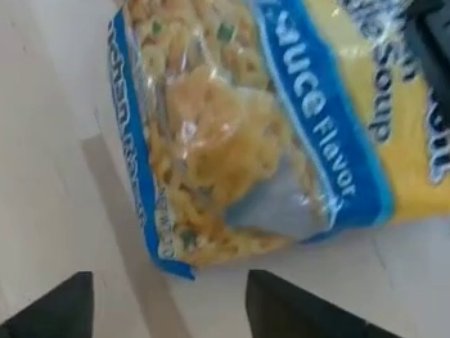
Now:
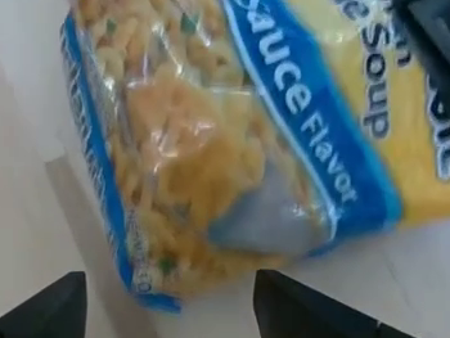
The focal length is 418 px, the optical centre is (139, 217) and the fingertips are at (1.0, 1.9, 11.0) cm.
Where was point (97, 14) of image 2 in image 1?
[144, 16]
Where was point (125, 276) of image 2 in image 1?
[151, 245]
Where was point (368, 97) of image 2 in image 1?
[374, 106]
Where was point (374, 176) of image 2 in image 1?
[373, 175]
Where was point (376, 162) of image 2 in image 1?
[375, 163]
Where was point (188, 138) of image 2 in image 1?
[215, 131]
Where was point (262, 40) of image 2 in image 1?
[287, 52]
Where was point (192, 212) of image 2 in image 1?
[213, 195]
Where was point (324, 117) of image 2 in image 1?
[334, 121]
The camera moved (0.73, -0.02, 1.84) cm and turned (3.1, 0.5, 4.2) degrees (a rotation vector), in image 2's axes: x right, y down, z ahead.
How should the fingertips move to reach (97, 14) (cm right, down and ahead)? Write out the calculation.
Match in image 1: (144, 16)
Lens distortion: small
Corrected for the turn = (144, 16) rotated by (-3.1, -0.5, -4.2) degrees = (127, 43)
Parallax in x = 127 - 97 = 30 px
Pixels from centre = 127 - 139 = -12 px
Depth = (focal length · move right - pixels from centre · move ahead) / parallax = (418 · 0.73 - (-12) · 1.84) / 30 = (305.14 - (-22.08)) / 30 = 327.22 / 30 = 10.9 cm
Right of the camera = (x - centre x) · depth / focal length = (97 - 139) · 10.9 / 418 = -1.1 cm
Down from the camera = (y - centre y) · depth / focal length = (14 - 217) · 10.9 / 418 = -5.3 cm
Offset = (right, down, depth) - fingertips = (-1.1, -5.3, 10.9) - (1.0, 1.9, 11.0) = (-2.1, -7.2, -0.1) cm
Is that point where the fingertips would close? no
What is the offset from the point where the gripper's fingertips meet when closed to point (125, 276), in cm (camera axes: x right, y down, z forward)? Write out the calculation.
Match in image 1: (151, 245)
Lens distortion: small
Corrected for the turn = (151, 245) rotated by (-3.1, -0.5, -4.2) degrees = (150, 267)
Parallax in x = 150 - 125 = 25 px
Pixels from centre = 150 - 139 = 11 px
Depth = (focal length · move right - pixels from centre · move ahead) / parallax = (418 · 0.73 - 11 · 1.84) / 25 = (305.14 - 20.24) / 25 = 284.9 / 25 = 11.4 cm
Right of the camera = (x - centre x) · depth / focal length = (125 - 139) · 11.4 / 418 = -0.4 cm
Down from the camera = (y - centre y) · depth / focal length = (276 - 217) · 11.4 / 418 = 1.6 cm
Offset = (right, down, depth) - fingertips = (-0.4, 1.6, 11.4) - (1.0, 1.9, 11.0) = (-1.4, -0.3, 0.4) cm
Is that point where the fingertips would close? maybe
